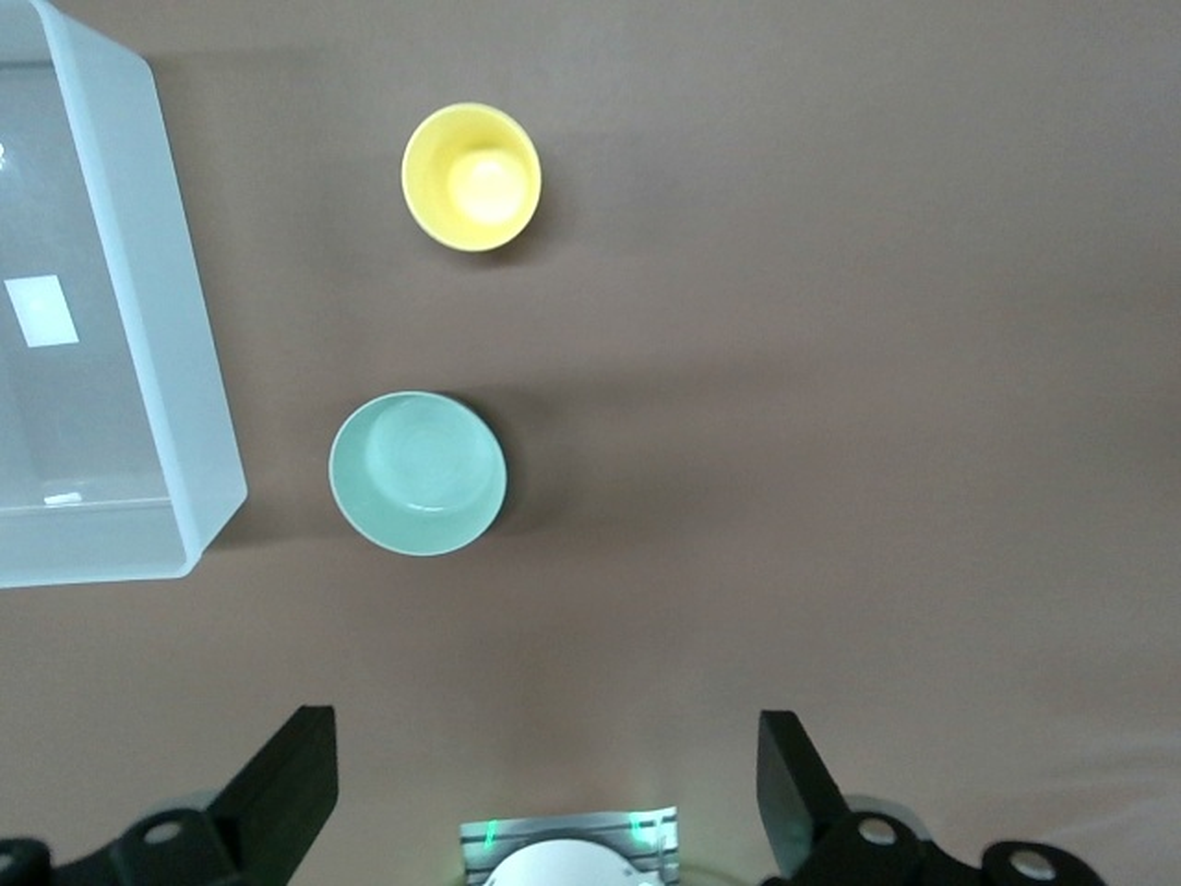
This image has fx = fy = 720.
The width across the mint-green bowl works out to 12.5 cm.
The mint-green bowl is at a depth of 53.4 cm.
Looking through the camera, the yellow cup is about 45.8 cm away.
